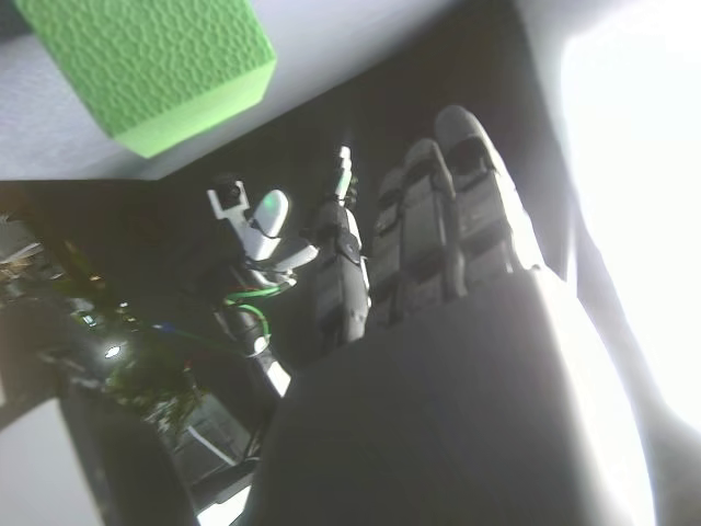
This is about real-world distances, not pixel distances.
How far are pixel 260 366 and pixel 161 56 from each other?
0.58m

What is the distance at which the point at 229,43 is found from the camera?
0.11 m

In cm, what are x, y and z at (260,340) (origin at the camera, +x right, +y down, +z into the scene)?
(-19.8, 10.4, 62.1)

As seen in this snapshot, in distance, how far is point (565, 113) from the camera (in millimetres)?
536

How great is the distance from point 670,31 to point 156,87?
555mm

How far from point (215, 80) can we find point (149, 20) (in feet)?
0.08

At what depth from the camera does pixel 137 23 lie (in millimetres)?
104

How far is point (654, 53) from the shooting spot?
42.7cm

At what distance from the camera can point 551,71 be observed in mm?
520

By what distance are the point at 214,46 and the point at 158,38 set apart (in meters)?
0.02

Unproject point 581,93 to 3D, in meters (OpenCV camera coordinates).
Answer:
(0.292, -0.264, 0.508)

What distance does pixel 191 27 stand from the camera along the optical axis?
0.11m

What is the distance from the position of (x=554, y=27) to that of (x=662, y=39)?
0.13m

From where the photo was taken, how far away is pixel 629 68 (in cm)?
45.3

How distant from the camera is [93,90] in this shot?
103 millimetres

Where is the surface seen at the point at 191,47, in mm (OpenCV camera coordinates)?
(-57, -72, 111)

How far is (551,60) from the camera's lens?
51.3cm
